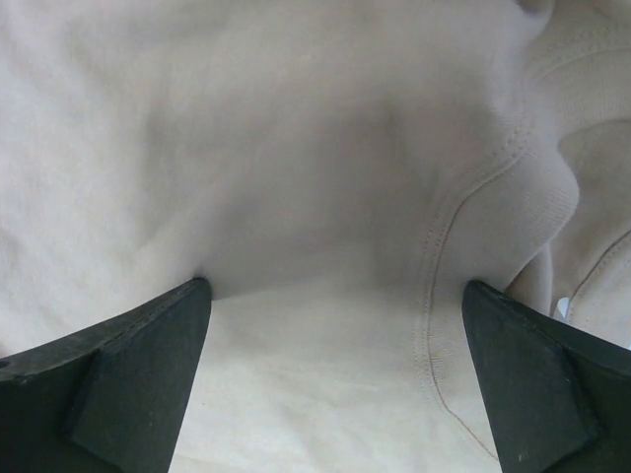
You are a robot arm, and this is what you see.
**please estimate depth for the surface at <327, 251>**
13.6 centimeters

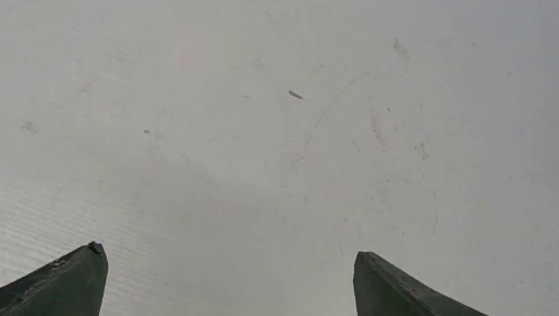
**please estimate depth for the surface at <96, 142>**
30.4 centimeters

